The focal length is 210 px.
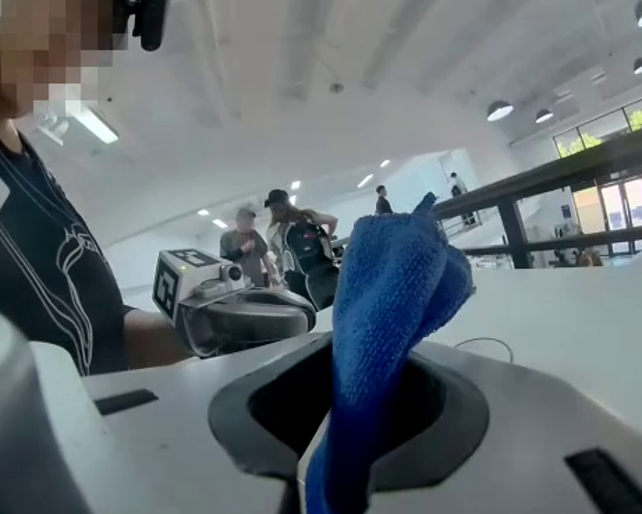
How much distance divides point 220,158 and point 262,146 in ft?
2.438

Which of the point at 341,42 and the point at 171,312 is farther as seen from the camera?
the point at 341,42

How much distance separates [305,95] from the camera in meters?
3.241

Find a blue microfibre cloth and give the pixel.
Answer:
[382, 297]

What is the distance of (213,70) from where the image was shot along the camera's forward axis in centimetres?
202.0

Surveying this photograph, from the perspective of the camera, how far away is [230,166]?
334.6 centimetres

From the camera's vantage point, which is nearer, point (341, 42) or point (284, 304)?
point (284, 304)

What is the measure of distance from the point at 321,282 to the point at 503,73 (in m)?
6.177

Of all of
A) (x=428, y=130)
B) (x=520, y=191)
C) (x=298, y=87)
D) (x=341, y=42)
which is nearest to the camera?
(x=520, y=191)

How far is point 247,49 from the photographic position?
1958 mm

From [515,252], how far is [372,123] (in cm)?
425.2

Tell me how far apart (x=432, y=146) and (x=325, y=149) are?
2.771 meters

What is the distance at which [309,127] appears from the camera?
3.510 meters

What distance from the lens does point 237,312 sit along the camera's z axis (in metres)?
0.191

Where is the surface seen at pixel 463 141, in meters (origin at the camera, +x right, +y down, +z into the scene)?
(3.768, -3.098, 4.355)

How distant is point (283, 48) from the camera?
2.108 meters

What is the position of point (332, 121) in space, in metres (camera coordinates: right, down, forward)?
(0.149, -2.582, 3.564)

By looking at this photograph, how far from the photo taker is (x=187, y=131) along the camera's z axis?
9.547 feet
